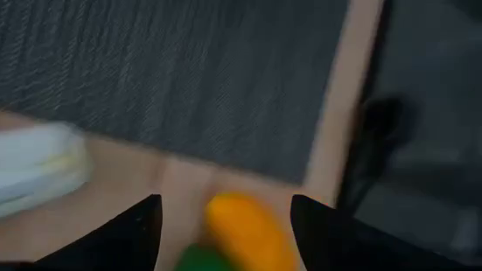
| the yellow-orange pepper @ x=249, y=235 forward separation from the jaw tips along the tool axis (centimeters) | 11.2 |
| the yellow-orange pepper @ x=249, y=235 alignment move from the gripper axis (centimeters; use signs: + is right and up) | [2.9, -9.0] |
